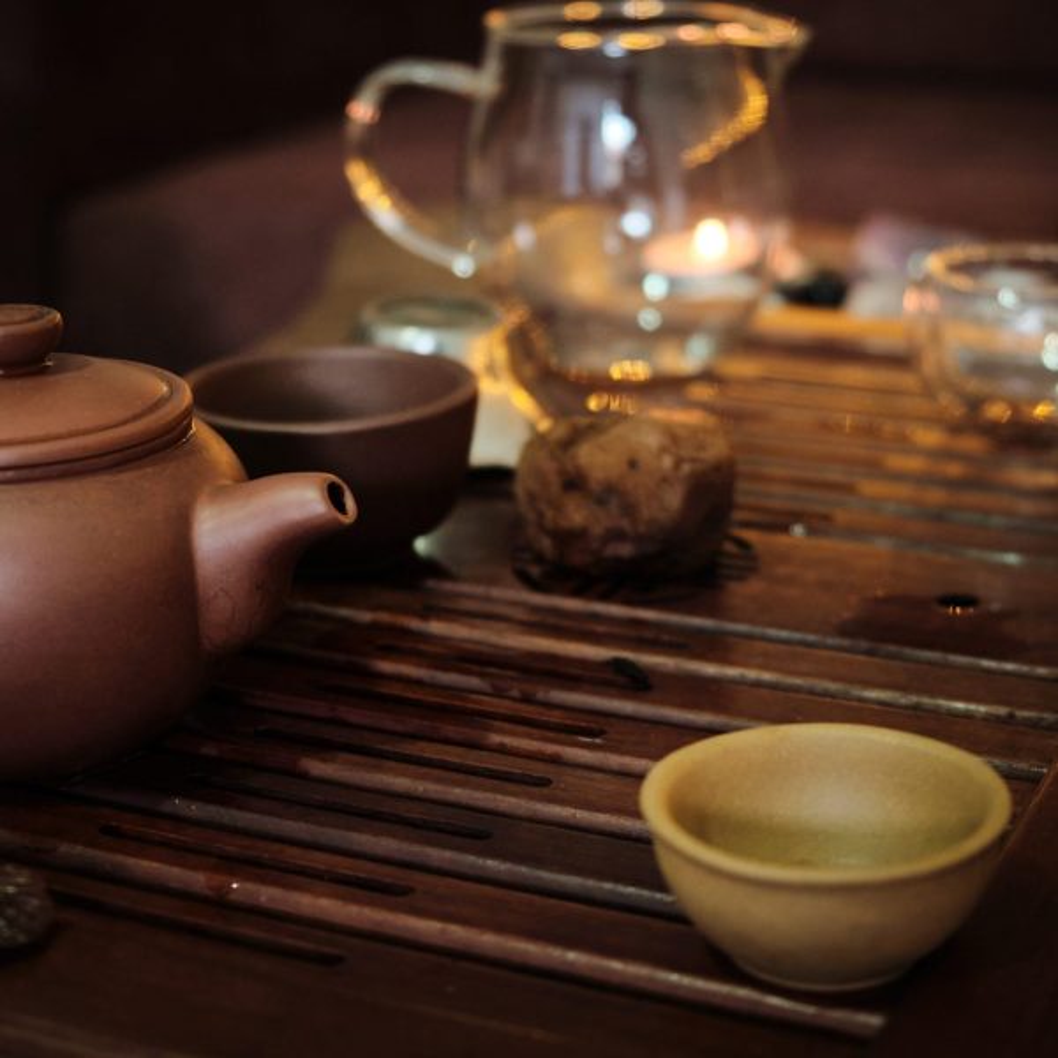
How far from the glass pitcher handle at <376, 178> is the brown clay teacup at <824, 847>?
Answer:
About 35.4 centimetres.
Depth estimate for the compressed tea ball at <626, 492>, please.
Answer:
About 62.6 centimetres.
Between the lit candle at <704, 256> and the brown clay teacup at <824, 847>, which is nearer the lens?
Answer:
The brown clay teacup.
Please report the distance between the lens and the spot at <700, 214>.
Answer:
About 78.9 centimetres.
